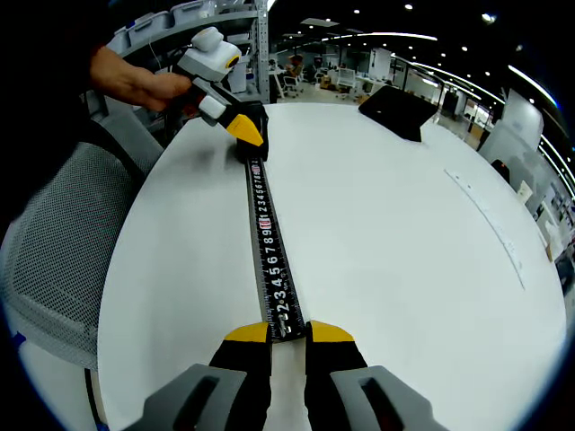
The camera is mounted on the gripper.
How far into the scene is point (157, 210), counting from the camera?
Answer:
Close to 199mm.
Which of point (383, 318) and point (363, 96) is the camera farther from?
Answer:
Point (363, 96) is the farther one.
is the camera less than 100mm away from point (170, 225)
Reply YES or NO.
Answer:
NO
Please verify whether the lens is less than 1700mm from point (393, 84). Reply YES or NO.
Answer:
NO
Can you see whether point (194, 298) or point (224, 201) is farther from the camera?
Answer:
Point (224, 201) is the more distant one.
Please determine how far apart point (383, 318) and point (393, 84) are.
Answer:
~5739mm
